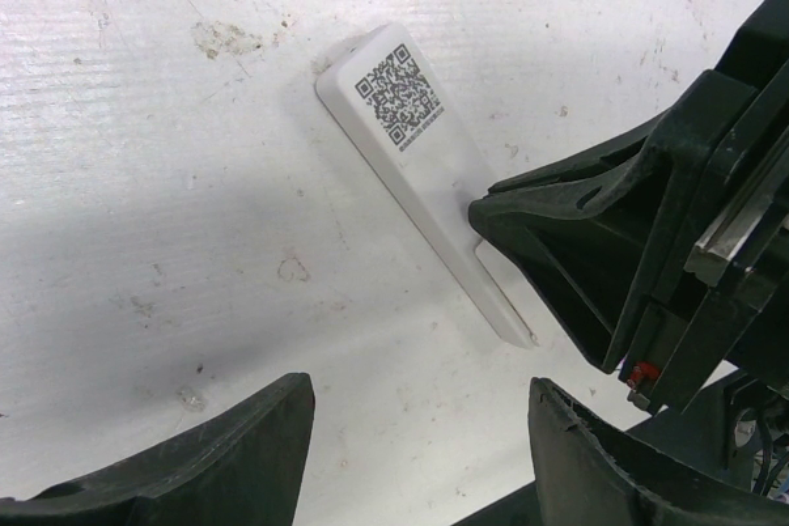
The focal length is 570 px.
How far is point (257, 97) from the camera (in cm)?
19.5
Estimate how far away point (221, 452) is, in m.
0.09
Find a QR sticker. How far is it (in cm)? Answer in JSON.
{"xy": [394, 88], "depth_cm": 20.0}
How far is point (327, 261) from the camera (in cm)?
22.1
